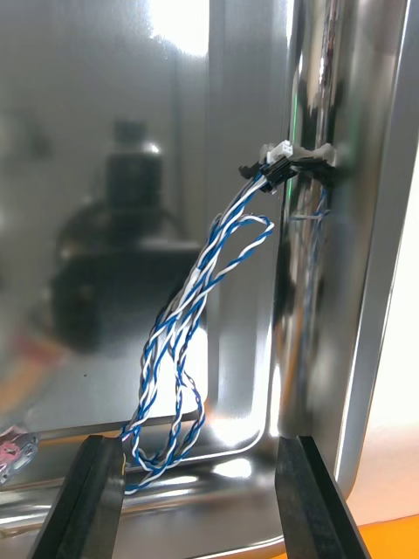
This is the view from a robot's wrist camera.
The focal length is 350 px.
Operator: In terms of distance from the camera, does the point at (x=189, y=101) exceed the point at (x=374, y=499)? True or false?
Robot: False
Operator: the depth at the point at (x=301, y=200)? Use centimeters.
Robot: 12.7 centimeters
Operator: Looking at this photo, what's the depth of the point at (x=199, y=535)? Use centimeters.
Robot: 14.1 centimeters
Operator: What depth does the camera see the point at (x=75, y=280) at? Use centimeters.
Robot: 12.3 centimeters
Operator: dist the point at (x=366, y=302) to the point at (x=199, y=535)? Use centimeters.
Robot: 11.7 centimeters
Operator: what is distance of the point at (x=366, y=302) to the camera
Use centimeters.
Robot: 11.5 centimeters
